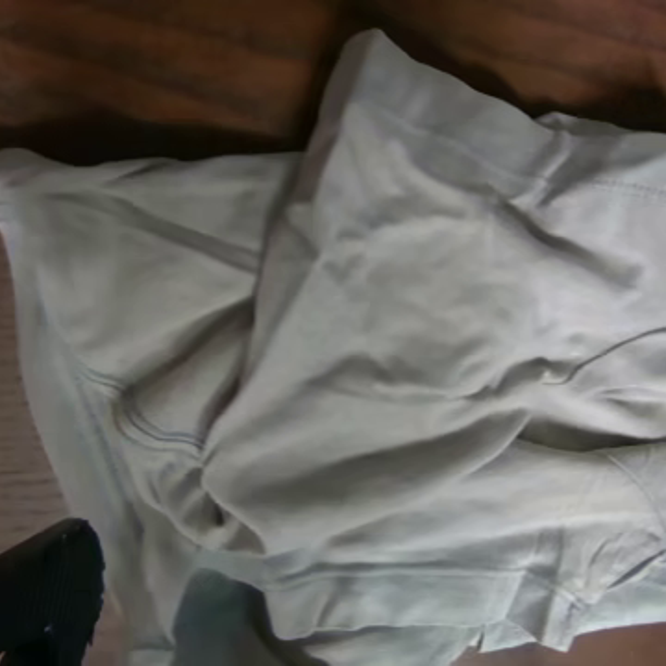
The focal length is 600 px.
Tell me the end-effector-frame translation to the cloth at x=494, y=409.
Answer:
right: 1.7 inches, down: 1.7 inches, forward: 4.2 inches
